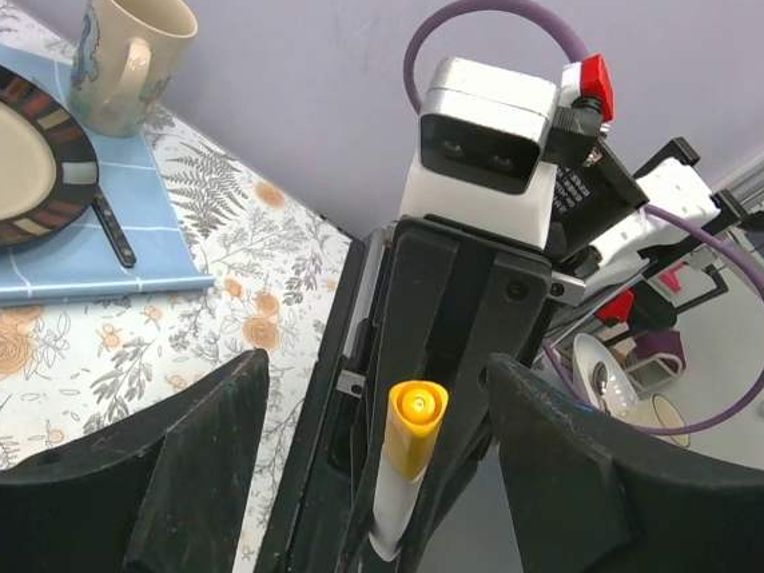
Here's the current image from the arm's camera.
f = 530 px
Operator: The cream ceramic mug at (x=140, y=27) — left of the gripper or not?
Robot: Yes.
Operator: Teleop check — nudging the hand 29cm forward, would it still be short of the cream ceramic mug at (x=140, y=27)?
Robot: Yes.
